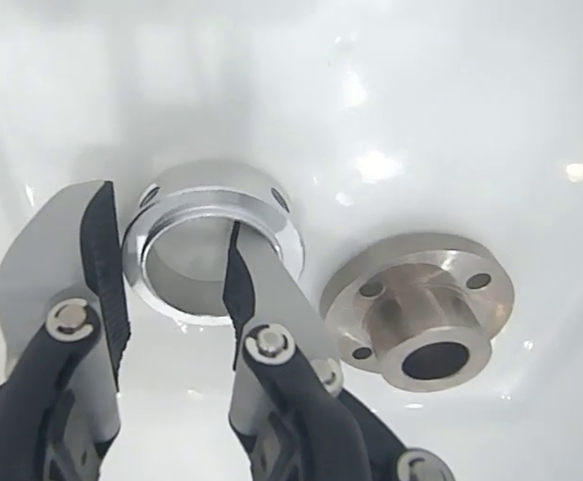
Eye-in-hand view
From where the picture was taken, the flanged hub at <420, 302> is about 13.7 centimeters away.
From where the picture was taken, the surface at <135, 76> is about 10.2 centimeters away.
From where the picture was taken, the surface at <7, 180> is about 11.2 centimeters away.
From where the picture was taken, the surface at <412, 76> is about 11.4 centimeters away.
